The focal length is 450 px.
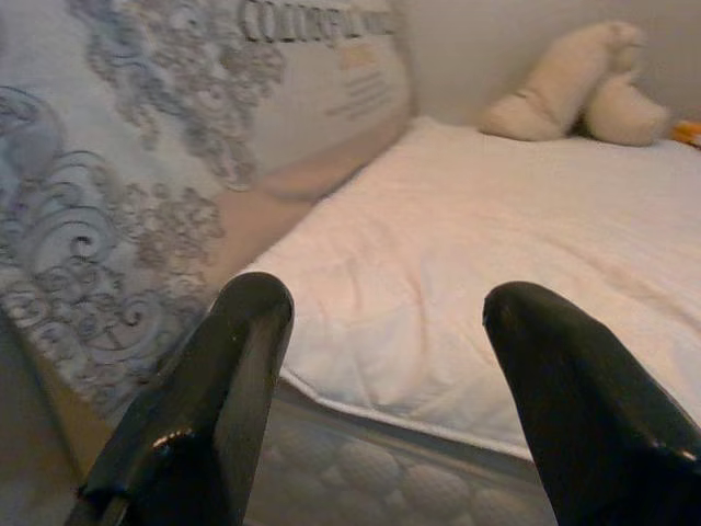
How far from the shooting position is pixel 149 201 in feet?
1.478

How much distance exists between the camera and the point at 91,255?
0.394 metres

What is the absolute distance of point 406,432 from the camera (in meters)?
0.430

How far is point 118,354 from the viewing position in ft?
1.395

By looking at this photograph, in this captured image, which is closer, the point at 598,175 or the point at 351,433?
the point at 351,433

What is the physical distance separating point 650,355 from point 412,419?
240mm

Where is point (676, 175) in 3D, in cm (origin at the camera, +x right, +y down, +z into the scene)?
(66.8, -18.6, 92.0)

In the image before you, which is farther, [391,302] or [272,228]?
[272,228]

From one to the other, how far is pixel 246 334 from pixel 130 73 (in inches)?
18.80

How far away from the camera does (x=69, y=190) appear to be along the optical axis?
383 mm

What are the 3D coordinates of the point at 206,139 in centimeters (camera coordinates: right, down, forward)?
(-17.6, -15.0, 53.1)

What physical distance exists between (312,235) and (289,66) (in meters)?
0.276

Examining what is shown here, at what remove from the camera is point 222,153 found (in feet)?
1.813

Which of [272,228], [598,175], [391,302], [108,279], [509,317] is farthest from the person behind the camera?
[598,175]

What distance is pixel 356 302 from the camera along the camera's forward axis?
50.4 cm

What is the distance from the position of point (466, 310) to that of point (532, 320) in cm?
41.6

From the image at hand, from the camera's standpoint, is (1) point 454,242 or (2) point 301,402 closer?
(2) point 301,402

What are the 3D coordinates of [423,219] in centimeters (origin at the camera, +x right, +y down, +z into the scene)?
(10.9, -7.2, 70.6)

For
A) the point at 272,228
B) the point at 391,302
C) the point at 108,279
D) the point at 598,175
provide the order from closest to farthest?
the point at 108,279 → the point at 391,302 → the point at 272,228 → the point at 598,175

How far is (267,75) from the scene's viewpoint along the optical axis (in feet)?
2.119

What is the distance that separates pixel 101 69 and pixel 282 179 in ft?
0.917

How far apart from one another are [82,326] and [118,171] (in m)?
0.147

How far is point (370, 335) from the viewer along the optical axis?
465mm
